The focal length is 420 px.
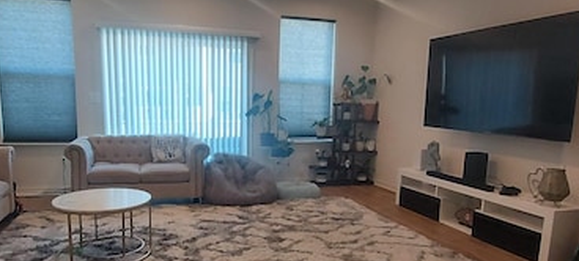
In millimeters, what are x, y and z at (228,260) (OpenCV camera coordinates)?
(-454, 966, 2991)

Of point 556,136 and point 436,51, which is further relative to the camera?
point 436,51

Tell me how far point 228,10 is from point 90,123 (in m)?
2.31

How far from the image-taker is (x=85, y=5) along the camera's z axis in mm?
4994

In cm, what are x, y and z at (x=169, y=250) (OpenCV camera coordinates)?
(-94, 94, 312)

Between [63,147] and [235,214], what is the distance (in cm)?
249

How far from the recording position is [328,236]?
3632mm

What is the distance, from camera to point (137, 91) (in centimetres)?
526

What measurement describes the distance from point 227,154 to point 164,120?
110 centimetres

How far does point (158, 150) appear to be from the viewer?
4.84 m

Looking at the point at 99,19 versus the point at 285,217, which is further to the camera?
the point at 99,19

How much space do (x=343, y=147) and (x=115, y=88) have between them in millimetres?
3183

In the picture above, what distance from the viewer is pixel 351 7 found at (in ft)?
20.2

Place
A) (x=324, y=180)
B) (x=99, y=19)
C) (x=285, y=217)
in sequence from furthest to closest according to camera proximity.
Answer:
(x=324, y=180) > (x=99, y=19) > (x=285, y=217)

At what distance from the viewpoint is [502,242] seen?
350cm

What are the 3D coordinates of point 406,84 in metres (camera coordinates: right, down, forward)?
(1.49, -0.58, 5.53)

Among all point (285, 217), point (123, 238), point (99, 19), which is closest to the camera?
point (123, 238)

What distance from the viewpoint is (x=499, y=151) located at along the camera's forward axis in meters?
4.25

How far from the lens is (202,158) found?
4531 mm

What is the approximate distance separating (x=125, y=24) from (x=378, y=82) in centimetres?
353

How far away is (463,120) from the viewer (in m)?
4.37

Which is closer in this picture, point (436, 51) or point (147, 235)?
point (147, 235)

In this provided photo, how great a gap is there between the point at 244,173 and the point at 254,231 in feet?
4.26
